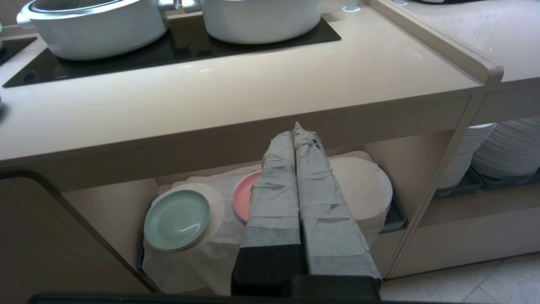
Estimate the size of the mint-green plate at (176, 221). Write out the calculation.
Physical size: about 19.2 cm
Opposite edges: (159, 250), (194, 191)
Apparent size = sqrt((194 - 159)^2 + (250 - 191)^2) = 69 px
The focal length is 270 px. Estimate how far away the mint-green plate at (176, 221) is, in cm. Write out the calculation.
Distance from the camera = focal length * physical size / apparent size = 270 * 19.2 / 69 = 75.1 cm
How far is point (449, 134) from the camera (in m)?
0.56
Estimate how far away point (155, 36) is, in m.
0.71
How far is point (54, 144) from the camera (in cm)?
43.3
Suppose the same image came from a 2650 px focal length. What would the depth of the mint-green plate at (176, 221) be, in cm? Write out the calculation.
Distance from the camera = focal length * physical size / apparent size = 2650 * 19.2 / 69 = 737.4 cm
